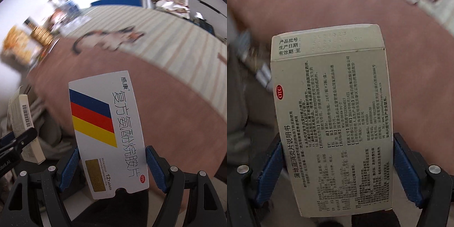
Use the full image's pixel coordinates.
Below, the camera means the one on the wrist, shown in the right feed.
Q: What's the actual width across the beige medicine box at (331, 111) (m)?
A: Best guess: 0.067 m.
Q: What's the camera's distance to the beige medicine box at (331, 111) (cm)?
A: About 9.7 cm.
